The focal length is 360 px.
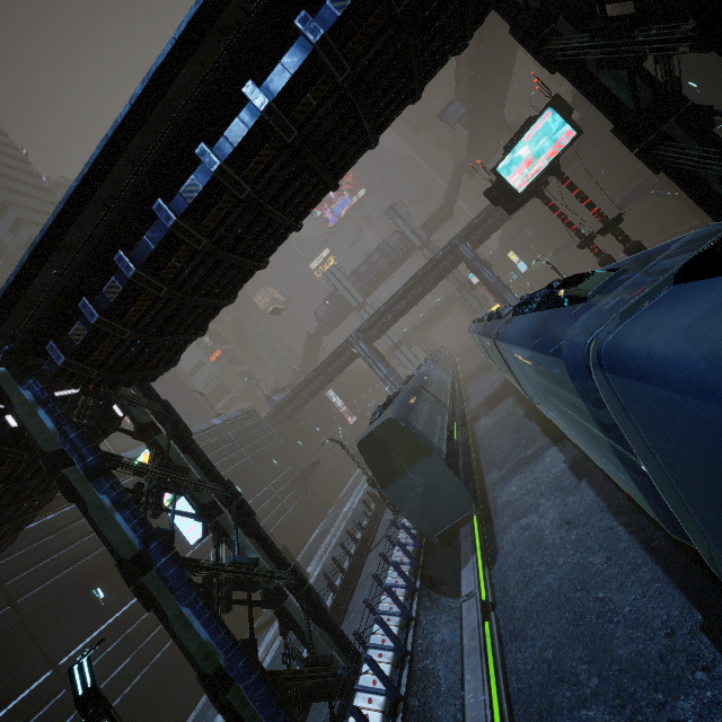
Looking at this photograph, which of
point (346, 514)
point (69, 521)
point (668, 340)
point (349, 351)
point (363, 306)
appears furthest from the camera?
point (363, 306)

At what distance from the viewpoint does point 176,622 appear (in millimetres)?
7746

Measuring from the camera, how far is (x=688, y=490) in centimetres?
347

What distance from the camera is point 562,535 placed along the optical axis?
10906mm

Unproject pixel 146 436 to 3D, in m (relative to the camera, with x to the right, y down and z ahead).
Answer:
(-6.35, 2.22, 10.66)

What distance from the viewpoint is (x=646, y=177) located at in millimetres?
25828

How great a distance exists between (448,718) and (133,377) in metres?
10.9

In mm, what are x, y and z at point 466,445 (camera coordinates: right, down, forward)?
(5784, 4609, 19797)

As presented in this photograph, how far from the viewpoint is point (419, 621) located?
10.7 m

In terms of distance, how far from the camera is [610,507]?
10430 mm

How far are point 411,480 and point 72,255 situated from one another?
12.3 meters

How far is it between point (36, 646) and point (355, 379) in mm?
59636

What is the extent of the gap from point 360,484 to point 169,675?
2104 cm

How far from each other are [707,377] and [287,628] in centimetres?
1097

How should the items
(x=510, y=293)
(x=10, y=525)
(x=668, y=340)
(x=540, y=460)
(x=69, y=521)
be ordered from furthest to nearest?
(x=510, y=293)
(x=69, y=521)
(x=540, y=460)
(x=10, y=525)
(x=668, y=340)

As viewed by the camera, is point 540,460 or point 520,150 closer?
point 520,150

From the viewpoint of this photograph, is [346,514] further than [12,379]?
Yes

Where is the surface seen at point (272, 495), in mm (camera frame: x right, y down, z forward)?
(-7850, 11950, 32000)

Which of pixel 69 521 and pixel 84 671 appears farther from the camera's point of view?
pixel 69 521

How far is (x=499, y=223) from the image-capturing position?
109 ft

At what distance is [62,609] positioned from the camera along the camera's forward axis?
16.5 metres

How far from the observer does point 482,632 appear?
29.3 ft

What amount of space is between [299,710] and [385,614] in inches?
125
